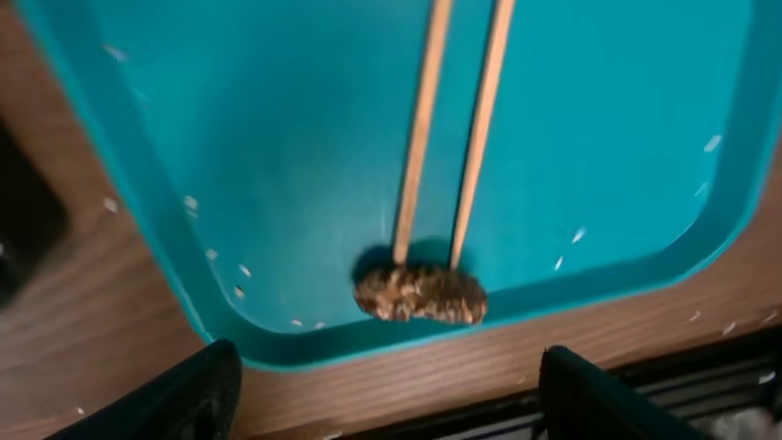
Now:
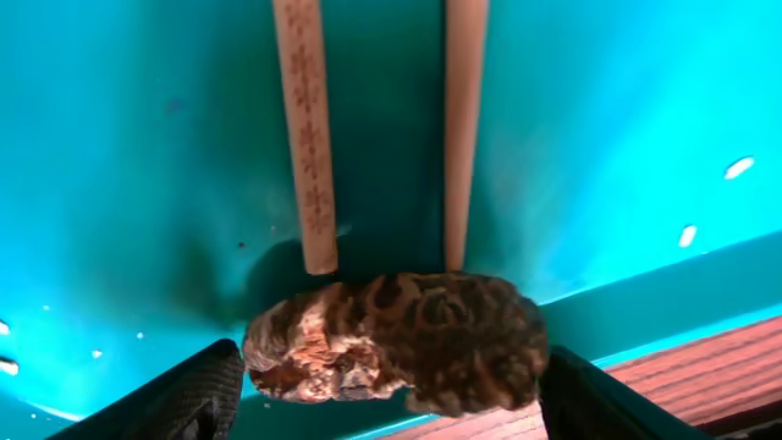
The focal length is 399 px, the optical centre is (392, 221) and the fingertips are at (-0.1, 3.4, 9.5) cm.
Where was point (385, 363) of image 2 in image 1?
[423, 300]
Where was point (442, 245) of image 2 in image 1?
[450, 258]
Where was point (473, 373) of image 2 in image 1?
[460, 306]
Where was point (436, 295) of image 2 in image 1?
[447, 277]
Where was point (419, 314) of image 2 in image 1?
[442, 282]
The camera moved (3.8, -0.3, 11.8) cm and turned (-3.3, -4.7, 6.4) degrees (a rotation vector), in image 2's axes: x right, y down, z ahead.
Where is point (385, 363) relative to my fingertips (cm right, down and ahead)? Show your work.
Match in image 1: (423, 300)
Lens distortion: small
With the camera's turn undone = (423, 300) rotated by (3.3, 4.7, -6.4) degrees = (463, 271)
Disparity in y = 271 - 363 = -92 px
Pixels from centre = 271 - 221 = 50 px
Depth = (focal length * move down - pixels from centre * move ahead) / disparity = (399 * (-0.3) - 50 * 11.8) / (-92) = (-119.7 - 590) / (-92) = -709.7 / (-92) = 7.7 cm
Right of the camera = (x - centre x) * depth / focal length = (385 - 392) * 7.7 / 399 = -0.1 cm
Down from the camera = (y - centre y) * depth / focal length = (363 - 221) * 7.7 / 399 = 2.7 cm
From the fingertips = (right, down, depth) - fingertips = (-0.1, 2.7, 7.7) - (-0.1, 3.4, 9.5) = (0.0, -0.7, -1.8) cm
Between the fingers? maybe
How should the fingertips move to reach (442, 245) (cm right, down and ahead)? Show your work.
Match in image 1: (450, 258)
Lens distortion: small
With the camera's turn undone = (450, 258) rotated by (3.3, 4.7, -6.4) degrees = (486, 227)
Disparity in x = 486 - 442 = 44 px
Pixels from centre = 486 - 392 = 94 px
Depth = (focal length * move right - pixels from centre * move ahead) / disparity = (399 * 3.8 - 94 * 11.8) / 44 = (1516.2 - 1109.2) / 44 = 407 / 44 = 9.2 cm
Right of the camera = (x - centre x) * depth / focal length = (442 - 392) * 9.2 / 399 = 1.2 cm
Down from the camera = (y - centre y) * depth / focal length = (245 - 221) * 9.2 / 399 = 0.6 cm
From the fingertips = (right, down, depth) - fingertips = (1.2, 0.6, 9.2) - (-0.1, 3.4, 9.5) = (1.3, -2.8, -0.3) cm
Between the fingers? no
